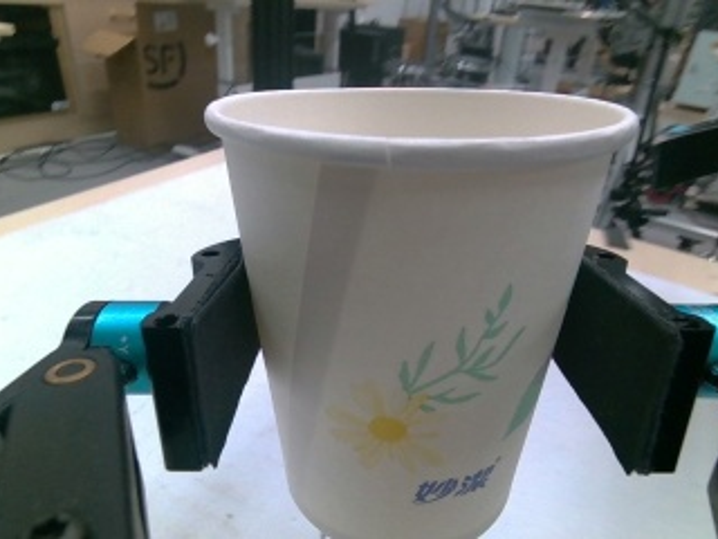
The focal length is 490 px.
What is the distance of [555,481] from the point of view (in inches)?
8.07

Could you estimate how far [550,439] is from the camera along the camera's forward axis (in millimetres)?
225

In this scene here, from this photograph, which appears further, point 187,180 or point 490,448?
point 187,180

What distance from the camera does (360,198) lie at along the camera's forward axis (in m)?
0.06

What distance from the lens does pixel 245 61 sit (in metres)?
2.15

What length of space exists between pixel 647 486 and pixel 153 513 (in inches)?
7.91

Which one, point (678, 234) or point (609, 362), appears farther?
point (678, 234)

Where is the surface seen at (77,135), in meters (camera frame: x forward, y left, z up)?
(2.437, 1.419, 0.673)

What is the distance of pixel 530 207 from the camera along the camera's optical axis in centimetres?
6.5

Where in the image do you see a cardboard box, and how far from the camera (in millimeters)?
[162,68], 2205 millimeters

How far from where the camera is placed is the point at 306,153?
6.3 cm

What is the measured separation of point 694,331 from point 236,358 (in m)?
0.07

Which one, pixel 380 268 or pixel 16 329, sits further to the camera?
pixel 16 329

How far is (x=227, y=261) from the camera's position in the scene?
0.299 ft

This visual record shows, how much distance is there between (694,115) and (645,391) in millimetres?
5278

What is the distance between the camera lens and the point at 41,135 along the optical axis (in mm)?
2304

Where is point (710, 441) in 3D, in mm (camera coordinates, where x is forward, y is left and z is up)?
(233, -169, -83)
